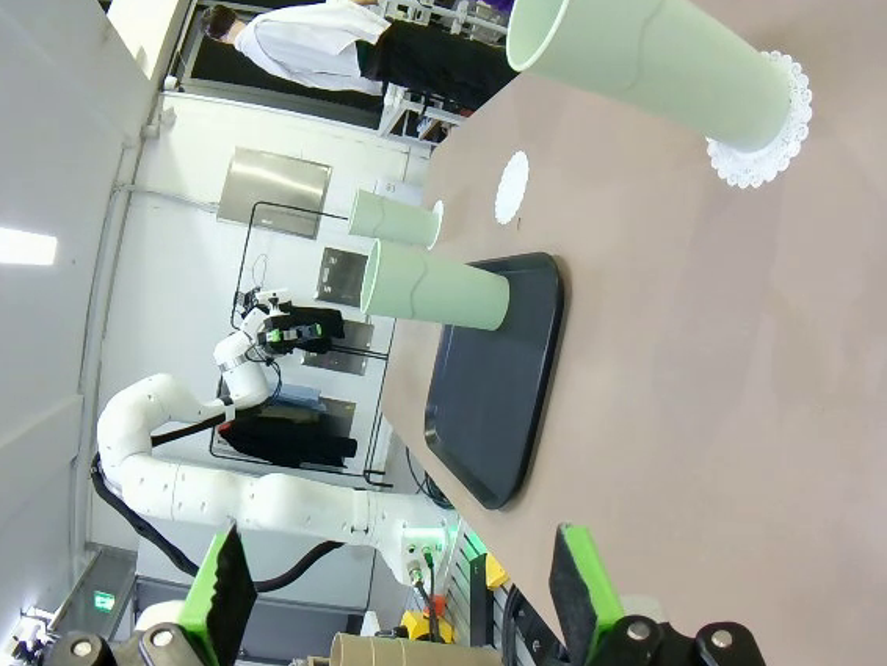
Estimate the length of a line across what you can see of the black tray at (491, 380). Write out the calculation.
Physical span ≈ 26.4 cm
Opposite edges: (464, 484), (521, 256)
Span in pixels = √((521 - 464)² + (484 - 256)²) = 235 px
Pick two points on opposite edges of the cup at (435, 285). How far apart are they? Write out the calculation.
Physical span ≈ 7.1 cm
Opposite edges: (431, 320), (440, 257)
Span in pixels = √((440 - 431)² + (320 - 257)²) = 64 px
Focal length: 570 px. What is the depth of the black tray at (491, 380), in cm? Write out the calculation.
Distance from the camera = focal length · physical span / span in pixels = 570 · 26.4 / 235 = 64.0 cm
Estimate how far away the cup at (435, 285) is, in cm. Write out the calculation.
Distance from the camera = focal length · physical span / span in pixels = 570 · 7.1 / 64 = 63.2 cm
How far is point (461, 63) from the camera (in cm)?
222.2
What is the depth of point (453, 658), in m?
0.757
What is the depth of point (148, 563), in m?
4.305
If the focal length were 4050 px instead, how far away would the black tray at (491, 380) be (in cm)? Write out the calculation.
Distance from the camera = focal length · physical span / span in pixels = 4050 · 26.4 / 235 = 455.0 cm
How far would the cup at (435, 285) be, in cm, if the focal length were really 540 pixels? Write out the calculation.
Distance from the camera = focal length · physical span / span in pixels = 540 · 7.1 / 64 = 59.9 cm
